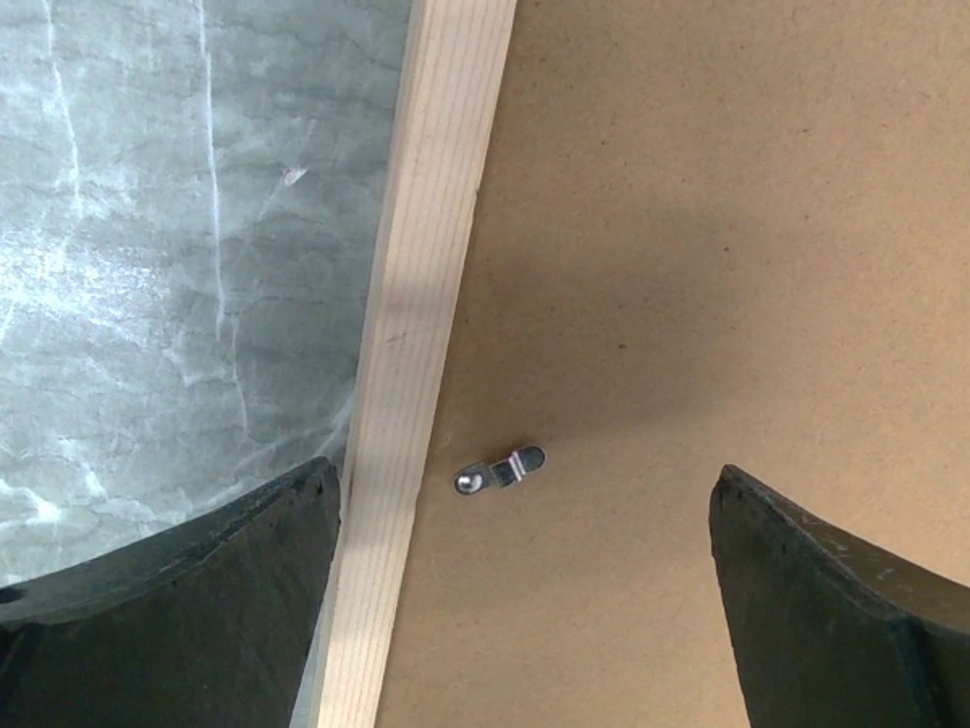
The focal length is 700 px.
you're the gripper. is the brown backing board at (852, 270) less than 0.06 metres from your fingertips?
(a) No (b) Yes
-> a
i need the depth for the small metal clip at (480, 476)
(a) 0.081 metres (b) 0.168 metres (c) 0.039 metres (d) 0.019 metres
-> b
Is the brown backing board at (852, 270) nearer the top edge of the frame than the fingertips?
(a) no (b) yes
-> b
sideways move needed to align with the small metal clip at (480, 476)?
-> 0.011 metres to the left.
